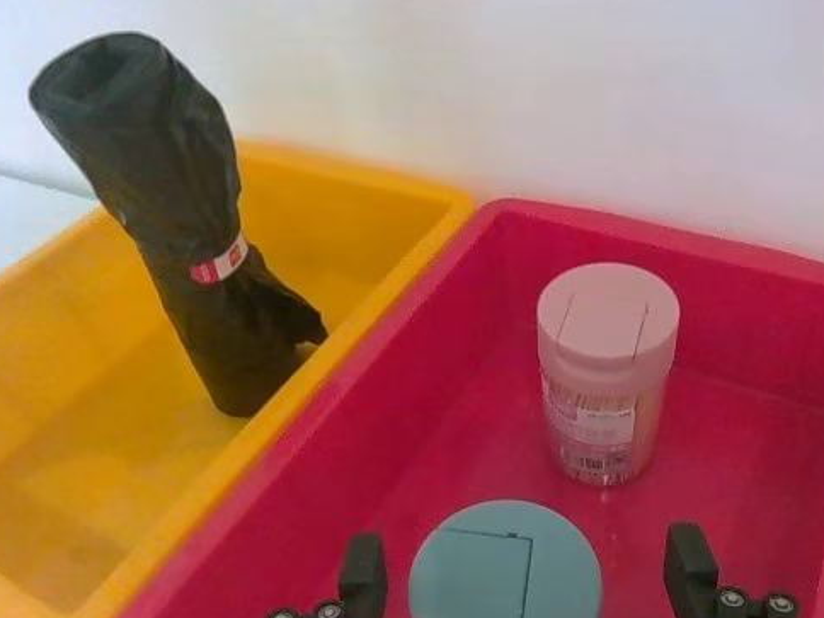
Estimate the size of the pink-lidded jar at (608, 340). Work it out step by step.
Actual size ~ 8.9 cm
Opposite edges: (608, 263), (608, 484)
Apparent size = 484 - 263 = 221 px
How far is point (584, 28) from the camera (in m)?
0.267
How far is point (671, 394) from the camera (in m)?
0.308
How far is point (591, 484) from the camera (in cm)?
27.9
